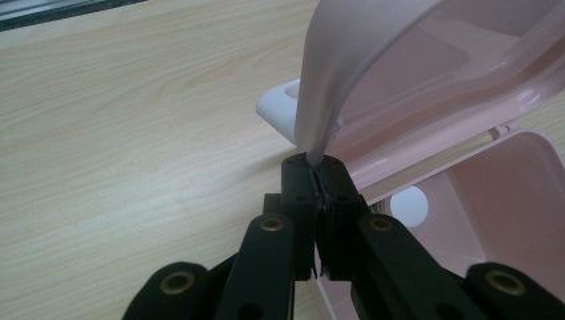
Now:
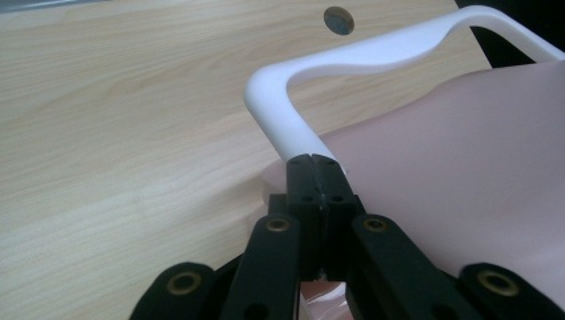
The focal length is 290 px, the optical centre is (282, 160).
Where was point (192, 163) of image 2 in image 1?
[235, 165]
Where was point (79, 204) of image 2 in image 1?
[132, 202]
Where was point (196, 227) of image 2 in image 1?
[238, 229]
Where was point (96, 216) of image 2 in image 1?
[147, 214]
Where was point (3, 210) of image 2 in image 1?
[70, 203]
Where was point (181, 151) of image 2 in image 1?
[225, 152]
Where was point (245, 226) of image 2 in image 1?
hidden
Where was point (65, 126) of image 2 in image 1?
[120, 126]
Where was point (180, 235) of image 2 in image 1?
[222, 236]
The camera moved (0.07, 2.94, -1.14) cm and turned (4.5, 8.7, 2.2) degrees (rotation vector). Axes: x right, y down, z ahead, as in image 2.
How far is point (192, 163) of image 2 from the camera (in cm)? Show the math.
Same point in image 1: (235, 165)
Lens distortion: small
Corrected for the turn = (235, 165) rotated by (-4.5, -8.7, -2.2) degrees = (189, 191)
Parallax in y = 191 − 163 = 28 px
Pixels from centre = 191 − 160 = 31 px
Depth = (focal length × move down − pixels from centre × move ahead) ÷ parallax = (290 × 2.94 − 31 × (-1.14)) ÷ 28 = (852.6 − (-35.34)) ÷ 28 = 887.94 ÷ 28 = 31.7 cm
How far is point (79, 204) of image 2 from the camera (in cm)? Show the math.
Same point in image 1: (132, 202)
Lens distortion: small
Corrected for the turn = (132, 202) rotated by (-4.5, -8.7, -2.2) degrees = (70, 238)
Parallax in y = 238 − 204 = 34 px
Pixels from centre = 238 − 160 = 78 px
Depth = (focal length × move down − pixels from centre × move ahead) ÷ parallax = (290 × 2.94 − 78 × (-1.14)) ÷ 34 = (852.6 − (-88.92)) ÷ 34 = 941.52 ÷ 34 = 27.7 cm
